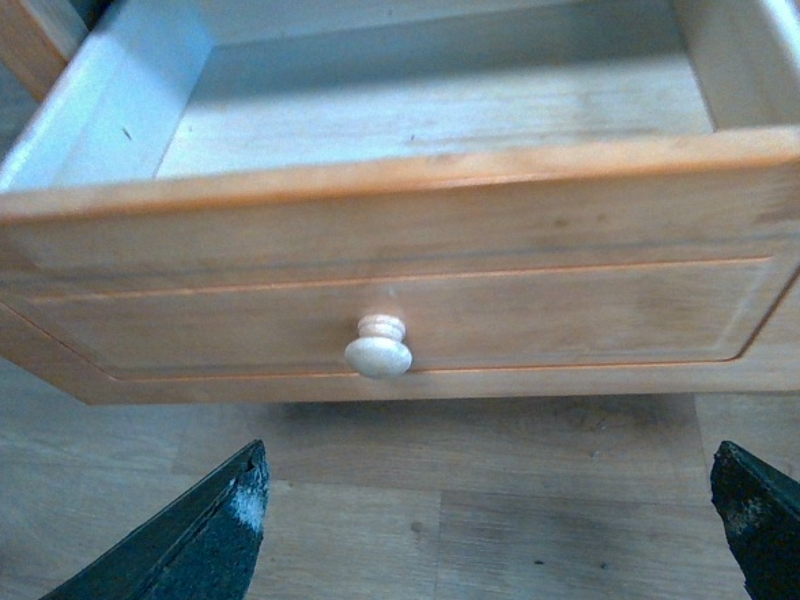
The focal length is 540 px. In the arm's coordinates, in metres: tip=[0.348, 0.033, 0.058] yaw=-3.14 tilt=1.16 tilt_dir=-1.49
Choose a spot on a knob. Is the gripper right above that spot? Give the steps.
Knob: pixel (378, 348)
Where the gripper would land: below the picture
Gap right in the picture ≈ -0.039 m
Gap up in the picture ≈ 0.068 m
Picture right, in the arm's axes = (cos(yaw), sin(yaw)) = (cos(-3.14), sin(-3.14)) = (-1.000, -0.002)
Picture up, in the arm's axes = (-sin(yaw), cos(yaw)) = (0.002, -1.000)
Move = gap right * picture right + gap up * picture up = -0.039 * (-1.000, -0.002) + 0.068 * (0.002, -1.000) = (0.039, -0.068) m
Goal = tip + move = (0.348, 0.033) + (0.039, -0.068) = (0.387, -0.035) m
Length of the move = sqrt(0.039^2 + (-0.068)^2) = 0.078 m
Lined up (within 0.02 m)? 0.078 >= 0.02, so no
